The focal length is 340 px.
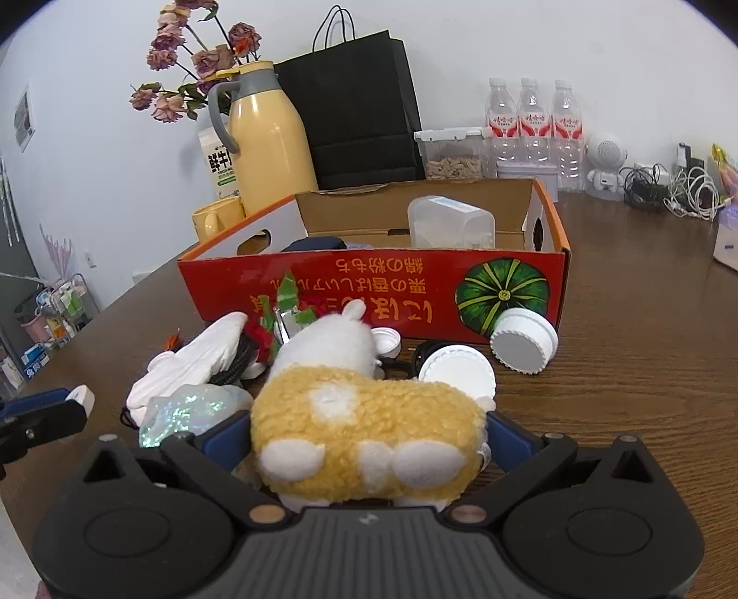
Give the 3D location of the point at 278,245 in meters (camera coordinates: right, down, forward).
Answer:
(-0.120, -0.114, 0.429)

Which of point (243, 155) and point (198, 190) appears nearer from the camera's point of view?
point (243, 155)

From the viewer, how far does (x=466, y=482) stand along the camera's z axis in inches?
4.20

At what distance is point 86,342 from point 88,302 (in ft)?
4.923

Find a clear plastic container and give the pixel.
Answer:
(450, 221)

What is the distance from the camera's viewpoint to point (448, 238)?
0.932 ft

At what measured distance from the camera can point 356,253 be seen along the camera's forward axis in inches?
8.38

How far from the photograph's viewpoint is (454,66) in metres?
0.496

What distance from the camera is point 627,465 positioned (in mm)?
68

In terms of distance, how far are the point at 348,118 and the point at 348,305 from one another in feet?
1.549

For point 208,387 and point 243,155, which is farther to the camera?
point 243,155

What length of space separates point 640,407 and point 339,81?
636 millimetres

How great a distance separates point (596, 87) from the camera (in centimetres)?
41.6

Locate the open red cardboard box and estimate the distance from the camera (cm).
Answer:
(369, 286), 22.7 cm

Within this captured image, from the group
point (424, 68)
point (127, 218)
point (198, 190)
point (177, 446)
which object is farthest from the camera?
point (127, 218)

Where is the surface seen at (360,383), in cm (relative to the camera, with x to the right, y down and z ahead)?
(-0.3, 1.7, 11.7)

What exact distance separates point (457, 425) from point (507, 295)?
11.7cm

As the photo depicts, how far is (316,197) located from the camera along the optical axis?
17.45 inches

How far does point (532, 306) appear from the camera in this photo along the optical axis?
19.2cm
